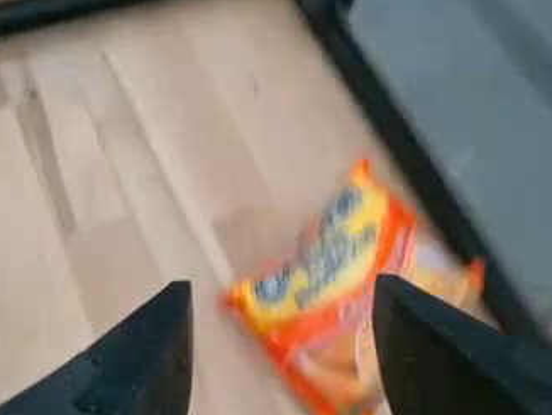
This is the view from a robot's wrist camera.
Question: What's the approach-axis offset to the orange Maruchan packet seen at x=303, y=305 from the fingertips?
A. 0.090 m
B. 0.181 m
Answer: B

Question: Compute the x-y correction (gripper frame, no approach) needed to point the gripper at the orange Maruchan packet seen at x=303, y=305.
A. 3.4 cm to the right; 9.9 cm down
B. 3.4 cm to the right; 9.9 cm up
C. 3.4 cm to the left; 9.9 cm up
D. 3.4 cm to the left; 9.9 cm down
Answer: A

